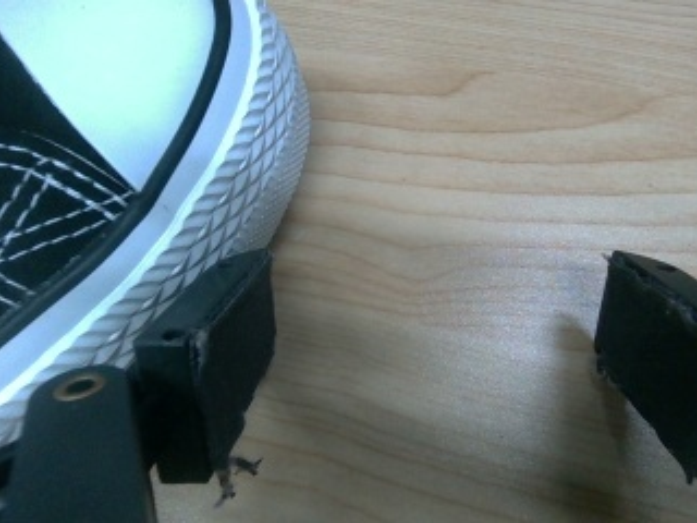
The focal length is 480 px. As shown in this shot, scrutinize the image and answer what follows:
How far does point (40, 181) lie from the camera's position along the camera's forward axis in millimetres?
77

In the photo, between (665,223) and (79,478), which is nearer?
(79,478)

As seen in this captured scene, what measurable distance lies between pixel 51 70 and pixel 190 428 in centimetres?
6.5

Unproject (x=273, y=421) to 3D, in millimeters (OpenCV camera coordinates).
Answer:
(-15, 33, 99)

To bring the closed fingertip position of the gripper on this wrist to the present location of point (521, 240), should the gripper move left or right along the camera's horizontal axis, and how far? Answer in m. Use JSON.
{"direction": "right", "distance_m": 0.025}

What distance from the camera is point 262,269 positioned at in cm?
8.5

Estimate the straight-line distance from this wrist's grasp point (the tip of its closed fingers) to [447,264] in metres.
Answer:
0.008

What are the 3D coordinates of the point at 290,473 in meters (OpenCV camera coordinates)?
(-0.011, 0.042, 0.094)

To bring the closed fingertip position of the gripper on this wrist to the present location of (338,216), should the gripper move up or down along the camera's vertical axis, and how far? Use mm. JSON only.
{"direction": "up", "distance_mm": 18}

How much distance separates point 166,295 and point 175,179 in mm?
20

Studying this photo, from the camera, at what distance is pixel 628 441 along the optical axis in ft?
0.297

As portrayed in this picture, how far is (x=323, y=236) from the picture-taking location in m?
0.120

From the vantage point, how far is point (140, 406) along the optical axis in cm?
6.3

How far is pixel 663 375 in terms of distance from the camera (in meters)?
0.069

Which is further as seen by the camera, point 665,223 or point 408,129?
point 408,129

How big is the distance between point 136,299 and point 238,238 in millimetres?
20

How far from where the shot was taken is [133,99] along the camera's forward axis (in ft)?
0.283

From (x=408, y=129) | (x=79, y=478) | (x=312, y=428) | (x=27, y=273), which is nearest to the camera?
(x=79, y=478)

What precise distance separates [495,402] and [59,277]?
0.083 m

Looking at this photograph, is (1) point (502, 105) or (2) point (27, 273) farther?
(1) point (502, 105)

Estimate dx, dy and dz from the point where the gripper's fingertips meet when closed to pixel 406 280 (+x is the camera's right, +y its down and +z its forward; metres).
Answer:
(-0.005, -0.002, 0.001)

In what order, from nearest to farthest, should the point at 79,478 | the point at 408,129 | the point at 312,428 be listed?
the point at 79,478 → the point at 312,428 → the point at 408,129

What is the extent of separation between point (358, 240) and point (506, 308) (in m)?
0.039

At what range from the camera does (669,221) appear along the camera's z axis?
0.114m

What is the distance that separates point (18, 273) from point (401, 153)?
0.090m

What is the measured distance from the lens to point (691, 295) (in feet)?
0.222

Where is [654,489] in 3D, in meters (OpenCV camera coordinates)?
(0.059, 0.044, 0.086)
